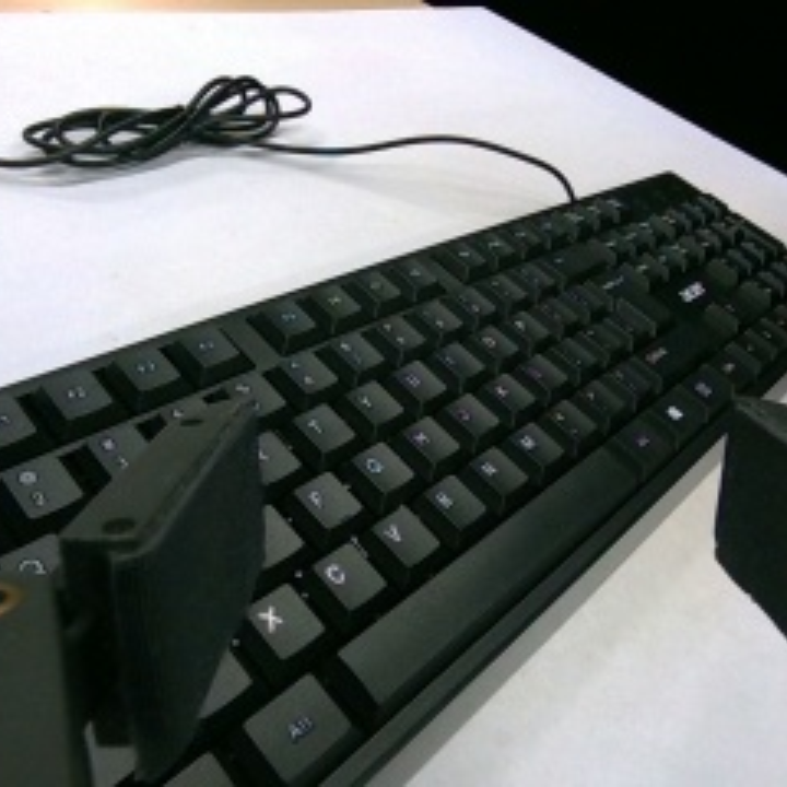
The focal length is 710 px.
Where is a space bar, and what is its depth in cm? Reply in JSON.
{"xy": [424, 631], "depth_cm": 16.3}
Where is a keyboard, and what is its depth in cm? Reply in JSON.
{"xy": [490, 385], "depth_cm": 22.7}
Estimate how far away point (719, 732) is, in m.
0.185
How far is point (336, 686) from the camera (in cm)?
15.1
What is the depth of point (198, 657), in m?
0.077
